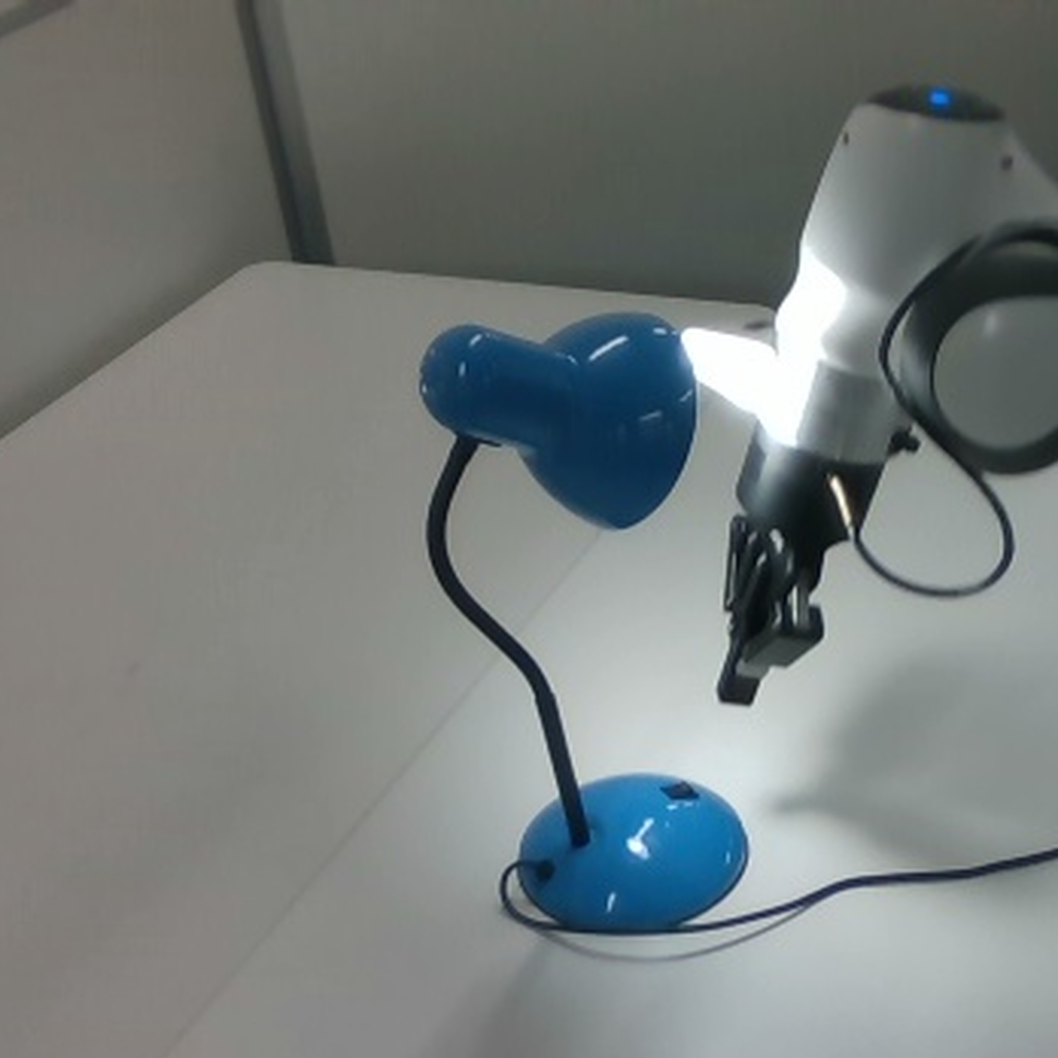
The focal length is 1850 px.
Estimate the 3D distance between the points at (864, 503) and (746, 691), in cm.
14.3
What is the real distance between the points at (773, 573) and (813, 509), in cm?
5.1
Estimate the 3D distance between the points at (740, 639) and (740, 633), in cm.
0.4
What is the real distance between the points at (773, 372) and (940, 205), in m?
0.126
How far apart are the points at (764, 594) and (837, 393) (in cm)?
13.6
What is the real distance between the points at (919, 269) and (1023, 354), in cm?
11.4
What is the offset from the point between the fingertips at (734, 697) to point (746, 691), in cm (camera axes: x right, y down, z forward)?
0.7, -0.3, -1.7
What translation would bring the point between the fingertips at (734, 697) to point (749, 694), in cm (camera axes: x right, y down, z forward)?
0.9, -0.1, -1.7
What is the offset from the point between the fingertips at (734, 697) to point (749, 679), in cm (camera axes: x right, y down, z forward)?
0.9, -1.0, -2.4
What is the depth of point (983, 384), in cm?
83.0
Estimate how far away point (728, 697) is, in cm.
108.9
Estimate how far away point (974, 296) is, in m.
0.829
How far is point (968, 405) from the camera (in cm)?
83.8
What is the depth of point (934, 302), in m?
0.846
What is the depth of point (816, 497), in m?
0.986
